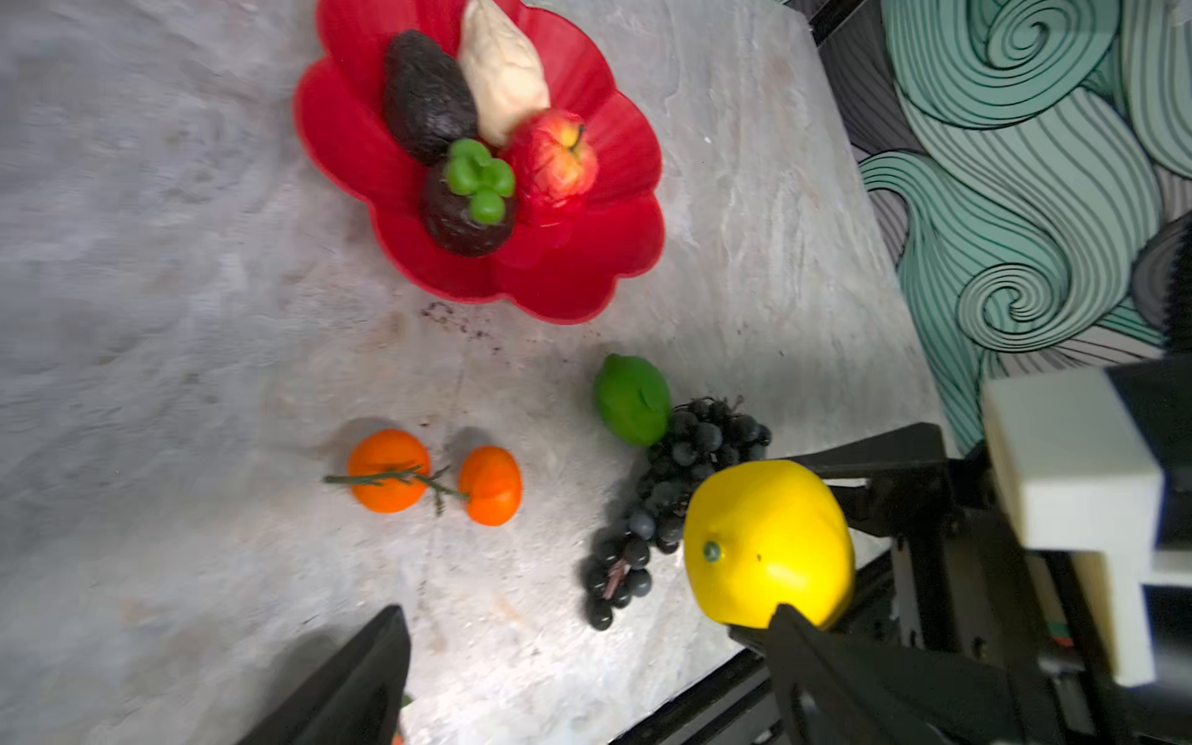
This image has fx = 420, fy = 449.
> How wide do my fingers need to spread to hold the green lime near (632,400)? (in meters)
0.055 meters.
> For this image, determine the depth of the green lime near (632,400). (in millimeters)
290 millimeters.
